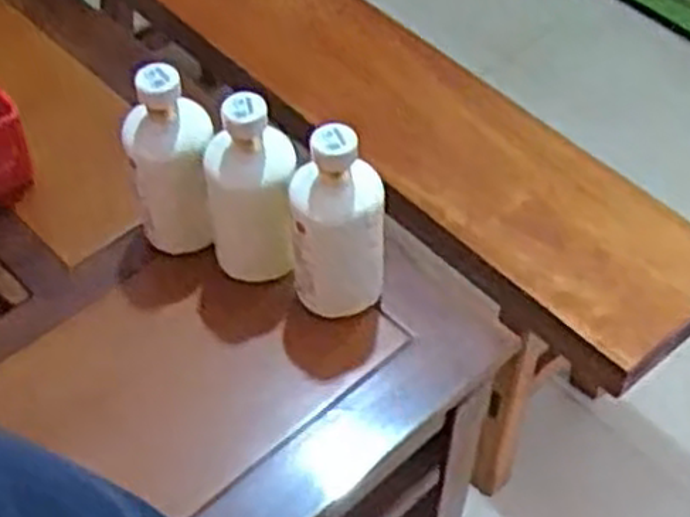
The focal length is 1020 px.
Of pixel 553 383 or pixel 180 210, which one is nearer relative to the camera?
pixel 180 210

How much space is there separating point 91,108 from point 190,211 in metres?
0.36

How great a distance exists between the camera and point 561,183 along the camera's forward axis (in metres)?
1.50

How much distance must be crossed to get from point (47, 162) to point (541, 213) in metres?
0.68

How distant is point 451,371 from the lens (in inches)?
36.46

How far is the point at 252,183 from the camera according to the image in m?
0.88

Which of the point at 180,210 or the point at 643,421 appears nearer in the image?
the point at 180,210

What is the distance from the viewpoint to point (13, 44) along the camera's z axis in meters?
1.29

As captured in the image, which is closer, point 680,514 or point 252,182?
point 252,182

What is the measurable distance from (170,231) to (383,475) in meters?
0.32

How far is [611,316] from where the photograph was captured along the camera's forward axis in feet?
4.32

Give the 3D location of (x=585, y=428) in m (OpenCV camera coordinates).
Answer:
(0.425, 0.301, 1.792)

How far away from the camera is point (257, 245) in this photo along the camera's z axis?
954 millimetres

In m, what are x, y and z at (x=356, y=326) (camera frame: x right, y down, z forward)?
(0.011, 0.064, 0.951)

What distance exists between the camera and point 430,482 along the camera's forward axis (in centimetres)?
101.5

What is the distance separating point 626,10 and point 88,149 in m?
1.77

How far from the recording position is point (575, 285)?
1.35m

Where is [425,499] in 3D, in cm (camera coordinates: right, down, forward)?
(8.1, 24.3, 101.6)

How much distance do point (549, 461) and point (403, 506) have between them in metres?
0.89

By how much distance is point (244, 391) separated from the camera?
926mm

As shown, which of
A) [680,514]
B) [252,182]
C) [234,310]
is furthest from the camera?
[680,514]

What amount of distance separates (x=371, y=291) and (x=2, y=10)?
0.69 meters

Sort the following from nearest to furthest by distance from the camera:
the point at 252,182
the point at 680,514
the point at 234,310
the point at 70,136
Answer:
the point at 252,182 < the point at 234,310 < the point at 70,136 < the point at 680,514
